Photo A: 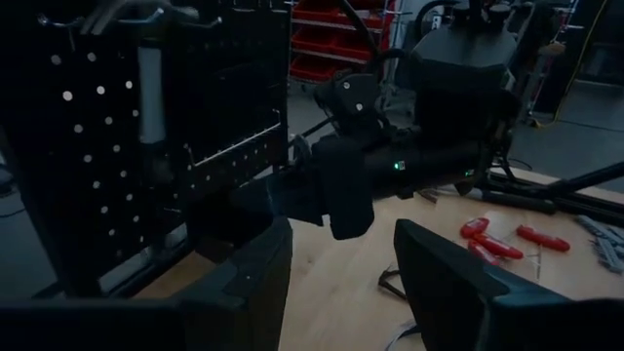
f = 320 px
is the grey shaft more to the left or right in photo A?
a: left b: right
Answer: a
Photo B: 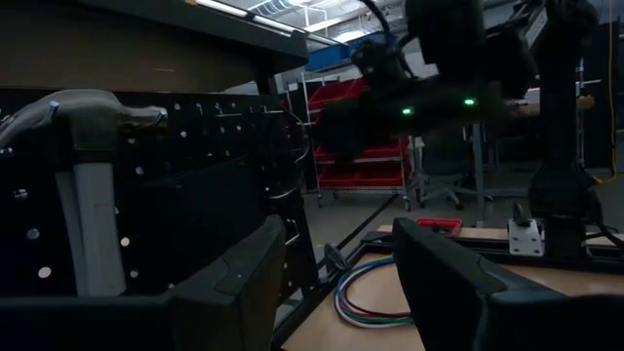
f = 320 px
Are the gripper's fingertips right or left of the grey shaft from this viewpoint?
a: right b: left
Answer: a
